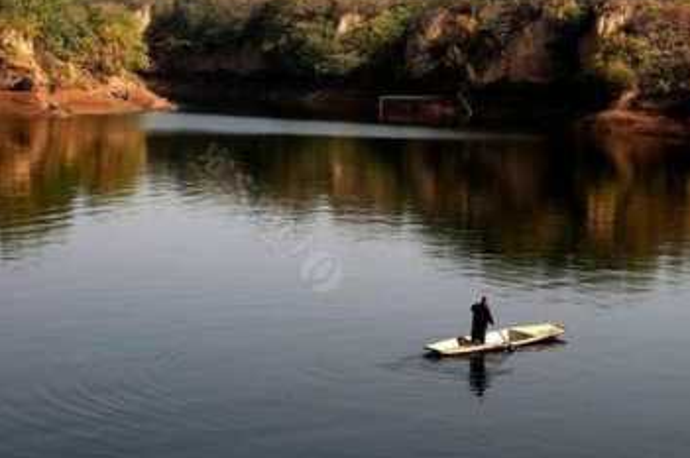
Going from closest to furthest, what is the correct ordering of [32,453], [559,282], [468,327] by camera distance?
[32,453] → [468,327] → [559,282]

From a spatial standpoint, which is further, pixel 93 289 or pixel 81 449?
pixel 93 289

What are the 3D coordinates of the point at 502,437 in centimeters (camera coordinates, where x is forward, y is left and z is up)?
(4095, -528, -702)

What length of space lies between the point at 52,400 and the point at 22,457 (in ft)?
18.3

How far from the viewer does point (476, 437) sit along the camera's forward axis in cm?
4077

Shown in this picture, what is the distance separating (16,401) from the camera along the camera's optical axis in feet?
138

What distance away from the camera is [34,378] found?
147 ft

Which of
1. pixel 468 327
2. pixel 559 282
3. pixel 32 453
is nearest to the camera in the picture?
pixel 32 453

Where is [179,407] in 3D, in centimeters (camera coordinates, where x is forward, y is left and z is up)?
(4240, 586, -635)

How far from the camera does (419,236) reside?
79957 mm

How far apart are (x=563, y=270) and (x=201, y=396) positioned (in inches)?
1253

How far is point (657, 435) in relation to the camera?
138 feet

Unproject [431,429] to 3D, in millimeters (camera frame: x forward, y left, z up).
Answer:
(41210, -2929, -6822)

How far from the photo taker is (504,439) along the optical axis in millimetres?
40762

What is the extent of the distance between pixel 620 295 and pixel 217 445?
31148 millimetres

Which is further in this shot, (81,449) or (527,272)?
(527,272)

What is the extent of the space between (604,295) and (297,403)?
2525 cm

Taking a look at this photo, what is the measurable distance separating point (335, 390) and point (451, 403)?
14.4ft

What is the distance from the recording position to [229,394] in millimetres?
44116

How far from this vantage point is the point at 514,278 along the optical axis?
6685cm

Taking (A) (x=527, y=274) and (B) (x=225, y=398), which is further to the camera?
(A) (x=527, y=274)

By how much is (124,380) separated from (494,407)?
13.8 meters

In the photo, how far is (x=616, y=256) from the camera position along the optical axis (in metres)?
75.6
